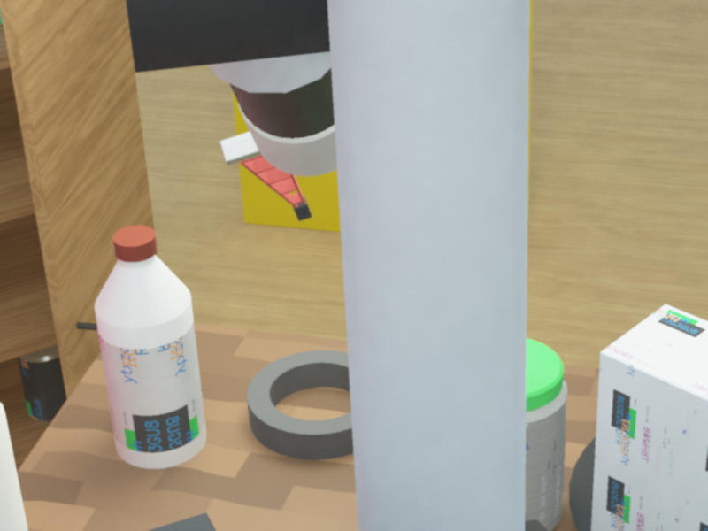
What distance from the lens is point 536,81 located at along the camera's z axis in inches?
139.87

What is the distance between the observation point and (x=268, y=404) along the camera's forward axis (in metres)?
1.167

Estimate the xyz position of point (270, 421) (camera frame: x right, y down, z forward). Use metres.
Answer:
(-0.063, 0.117, 1.149)

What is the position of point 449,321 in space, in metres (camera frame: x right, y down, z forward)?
(0.040, 0.024, 0.644)

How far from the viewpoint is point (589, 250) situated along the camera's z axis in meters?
2.895

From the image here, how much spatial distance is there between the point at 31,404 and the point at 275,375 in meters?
1.018

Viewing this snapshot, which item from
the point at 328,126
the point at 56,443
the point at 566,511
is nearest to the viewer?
the point at 328,126

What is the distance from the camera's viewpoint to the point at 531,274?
2827 mm

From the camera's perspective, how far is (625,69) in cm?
359.2

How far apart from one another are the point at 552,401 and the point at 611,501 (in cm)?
20.1

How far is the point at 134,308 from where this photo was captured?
3.540ft

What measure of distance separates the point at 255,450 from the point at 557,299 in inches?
65.16

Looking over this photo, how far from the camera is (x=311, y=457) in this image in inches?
45.07

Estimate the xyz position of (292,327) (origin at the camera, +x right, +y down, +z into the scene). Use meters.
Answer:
(-0.109, 0.109, 2.710)

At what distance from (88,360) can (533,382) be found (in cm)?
88.4

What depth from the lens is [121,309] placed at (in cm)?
108.1

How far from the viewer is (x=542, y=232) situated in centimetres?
295.9

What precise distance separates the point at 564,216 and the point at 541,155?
265 mm

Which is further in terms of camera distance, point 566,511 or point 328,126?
point 566,511

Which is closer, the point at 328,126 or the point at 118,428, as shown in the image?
the point at 328,126

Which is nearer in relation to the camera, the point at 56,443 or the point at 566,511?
the point at 566,511

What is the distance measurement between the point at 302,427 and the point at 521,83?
56.9 cm

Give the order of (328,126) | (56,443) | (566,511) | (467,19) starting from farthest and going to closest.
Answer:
1. (56,443)
2. (566,511)
3. (328,126)
4. (467,19)
